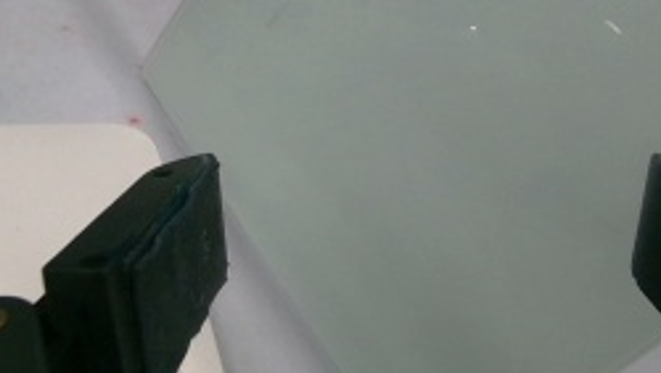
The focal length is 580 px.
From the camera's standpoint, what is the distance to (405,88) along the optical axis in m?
0.187

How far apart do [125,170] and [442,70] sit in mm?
114

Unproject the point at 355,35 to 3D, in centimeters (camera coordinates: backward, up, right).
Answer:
(-19.7, 5.2, 0.9)

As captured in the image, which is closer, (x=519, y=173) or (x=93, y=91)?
(x=519, y=173)

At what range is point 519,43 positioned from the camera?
16.4 cm

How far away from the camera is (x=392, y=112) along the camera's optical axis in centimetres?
19.1

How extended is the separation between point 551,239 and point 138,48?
0.682 feet

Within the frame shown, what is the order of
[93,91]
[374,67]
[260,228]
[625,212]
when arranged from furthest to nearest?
[93,91]
[260,228]
[374,67]
[625,212]

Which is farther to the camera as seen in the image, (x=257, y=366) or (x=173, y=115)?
(x=173, y=115)

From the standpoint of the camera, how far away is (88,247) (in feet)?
0.243

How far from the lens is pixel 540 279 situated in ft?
0.543

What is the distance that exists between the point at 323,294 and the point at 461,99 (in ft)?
0.284

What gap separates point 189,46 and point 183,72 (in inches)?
0.45

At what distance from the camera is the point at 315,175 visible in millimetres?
211

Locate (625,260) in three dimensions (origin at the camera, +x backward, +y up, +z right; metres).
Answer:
(-0.151, -0.020, 0.081)

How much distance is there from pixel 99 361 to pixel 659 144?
13.9 cm

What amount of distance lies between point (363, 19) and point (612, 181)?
0.096m

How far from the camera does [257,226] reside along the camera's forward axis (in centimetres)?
22.8

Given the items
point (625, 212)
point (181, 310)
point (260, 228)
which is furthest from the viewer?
point (260, 228)

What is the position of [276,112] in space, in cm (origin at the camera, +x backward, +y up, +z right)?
(-22.0, 2.8, -2.0)

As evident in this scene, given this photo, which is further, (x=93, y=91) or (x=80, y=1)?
(x=80, y=1)

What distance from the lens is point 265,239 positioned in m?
0.226

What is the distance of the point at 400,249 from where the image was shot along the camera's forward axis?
0.192 meters
